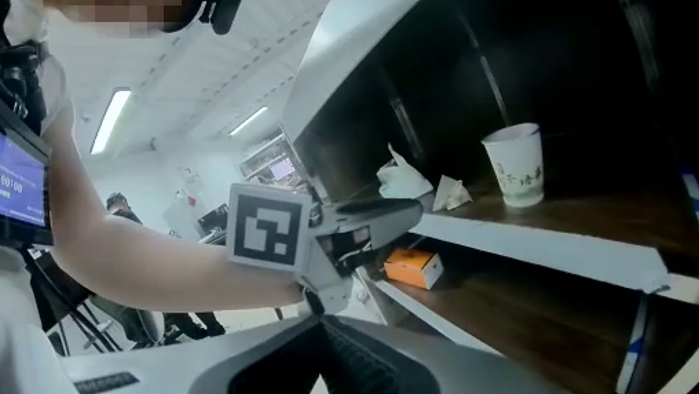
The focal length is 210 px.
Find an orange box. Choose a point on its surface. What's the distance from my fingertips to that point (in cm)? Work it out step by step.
Where the fingertips would meet: pixel (314, 307), depth ≈ 10.7 cm
Orange box: pixel (412, 267), depth ≈ 55.1 cm
Forward = object depth - fingertip depth = 55.1 - 10.7 = 44.4 cm
Right of the fingertips ≈ 24.7 cm
Down from the fingertips ≈ 11.2 cm
Total distance = sqrt(forward^2 + right^2 + down^2) = sqrt(44.4^2 + 24.7^2 + 11.2^2) = 52.0 cm
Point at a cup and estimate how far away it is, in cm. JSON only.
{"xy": [515, 166], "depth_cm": 18.5}
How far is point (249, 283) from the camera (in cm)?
18.1
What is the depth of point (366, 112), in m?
0.65
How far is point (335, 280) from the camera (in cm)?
17.5
